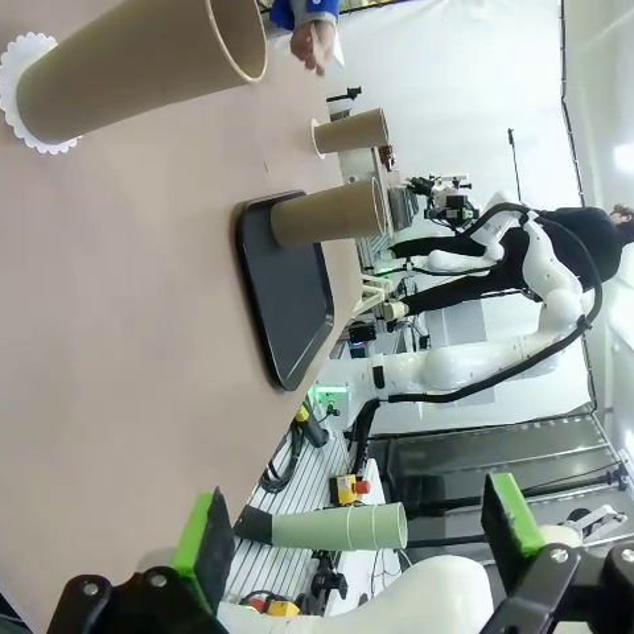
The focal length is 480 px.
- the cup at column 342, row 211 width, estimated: 6.9 cm
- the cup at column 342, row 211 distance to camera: 62.8 cm
